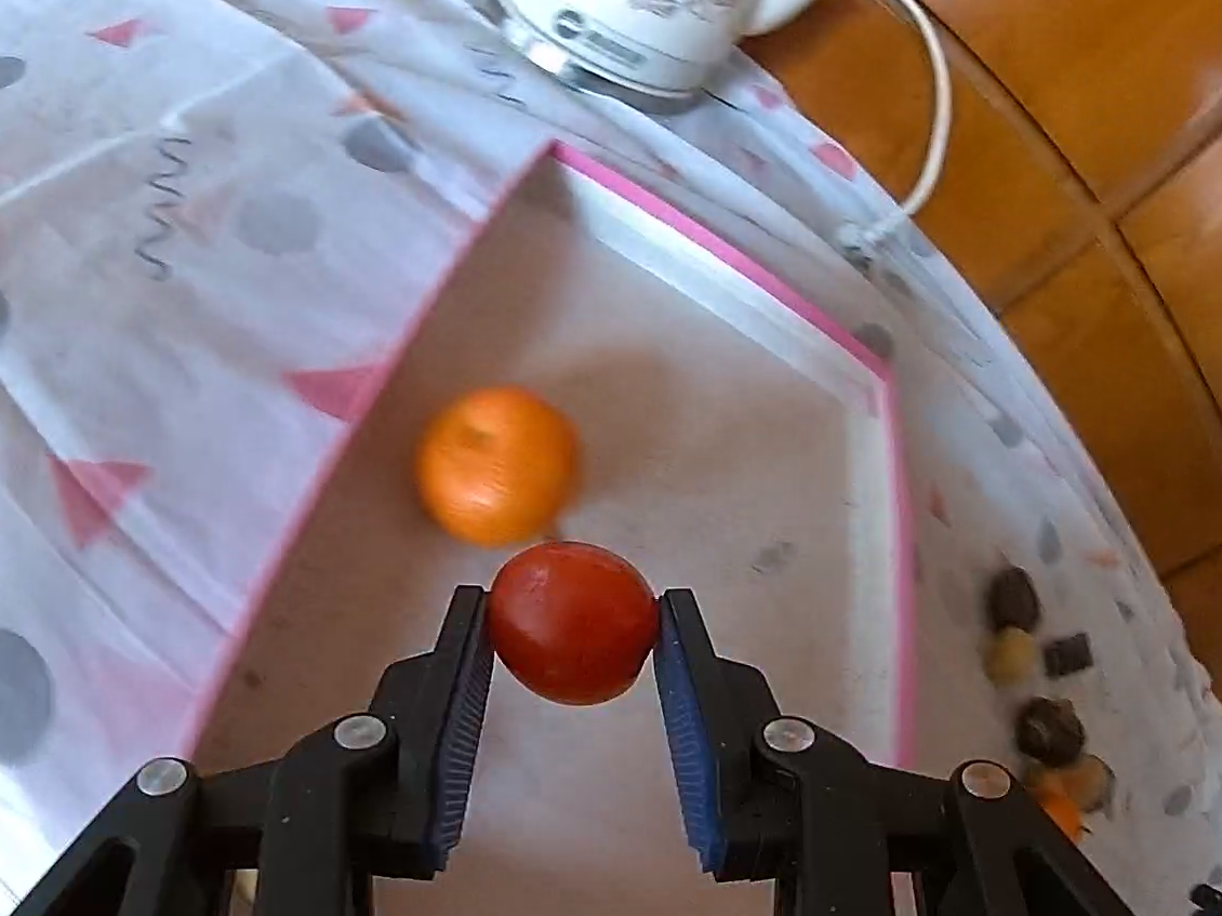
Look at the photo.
> If the two were slid sideways, each keeping its distance from the camera, until they overlapped in the picture, which of the tomato at pixel (573,622) or the orange at pixel (497,465) would be on top?
the tomato
> Moving straight at a fixed speed, which of the tomato at pixel (573,622) or the orange at pixel (497,465) would take the camera fewer seconds to touch?
the tomato
